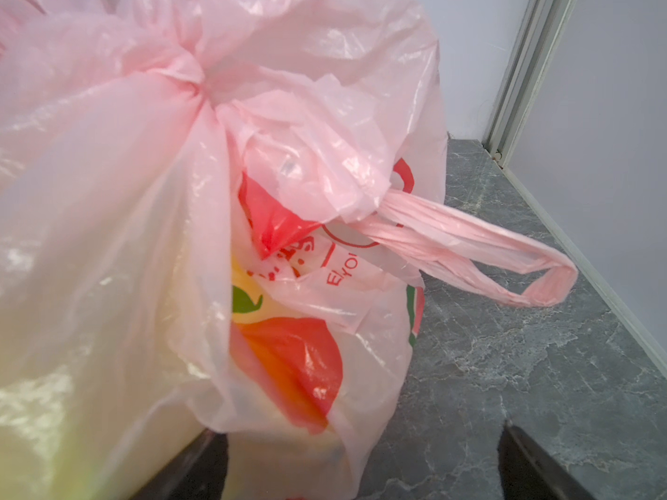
Compared with the fingertips, the thin pink plastic bag seen at x=180, y=223 sits off to the side by 4.2 cm left.
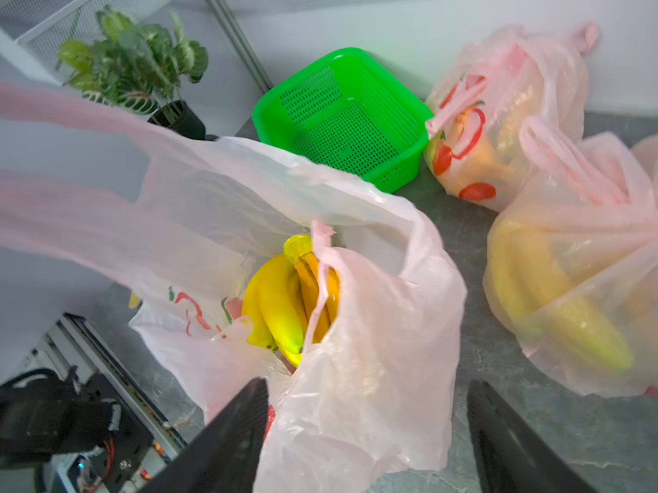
Compared with the fingertips, the thin pink plastic bag seen at x=622, y=274 sits off to the side by 21.1 cm right.
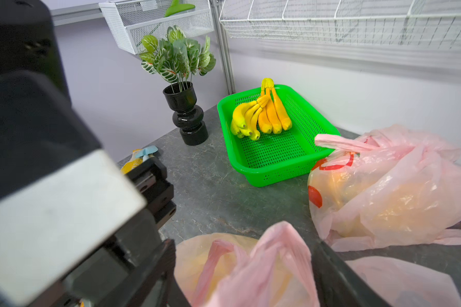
Compared with the fingertips, the plastic bag seen at x=389, y=191 sits off to the side by 21.0 cm right.
